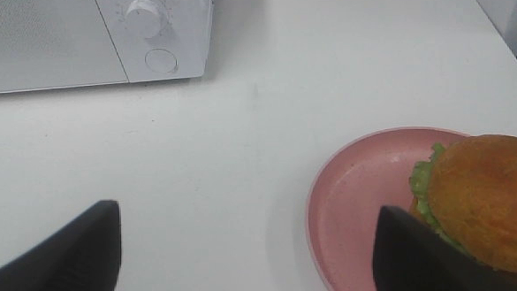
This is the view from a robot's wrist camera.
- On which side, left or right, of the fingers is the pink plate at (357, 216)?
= right
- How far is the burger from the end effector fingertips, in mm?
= 196
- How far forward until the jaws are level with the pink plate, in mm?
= 238
